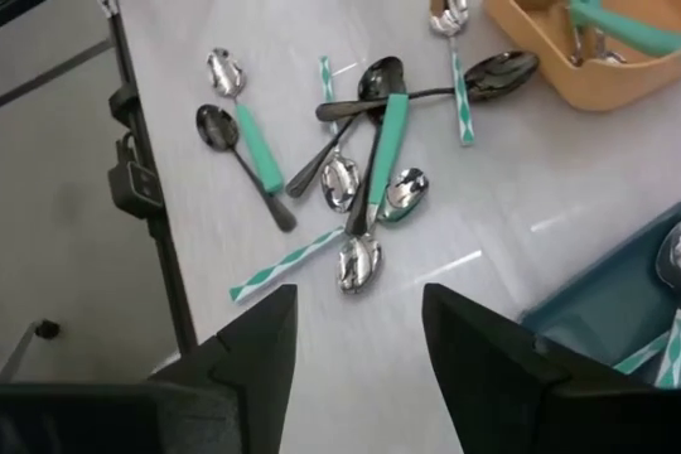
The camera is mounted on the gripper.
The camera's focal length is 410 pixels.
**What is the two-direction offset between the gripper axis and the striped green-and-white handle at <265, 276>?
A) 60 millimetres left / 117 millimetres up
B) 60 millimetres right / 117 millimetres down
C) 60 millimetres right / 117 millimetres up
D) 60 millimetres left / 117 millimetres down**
D

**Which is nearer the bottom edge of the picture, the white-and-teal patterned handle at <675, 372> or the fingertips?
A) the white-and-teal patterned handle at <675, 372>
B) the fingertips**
A

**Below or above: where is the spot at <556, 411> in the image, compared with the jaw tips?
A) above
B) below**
B

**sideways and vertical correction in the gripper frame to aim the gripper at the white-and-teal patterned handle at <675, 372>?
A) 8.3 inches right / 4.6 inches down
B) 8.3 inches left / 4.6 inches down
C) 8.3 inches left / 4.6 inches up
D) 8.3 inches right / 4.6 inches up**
A

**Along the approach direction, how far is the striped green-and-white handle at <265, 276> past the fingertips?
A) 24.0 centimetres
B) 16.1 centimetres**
A

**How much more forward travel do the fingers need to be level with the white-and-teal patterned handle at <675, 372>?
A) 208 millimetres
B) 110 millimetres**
B

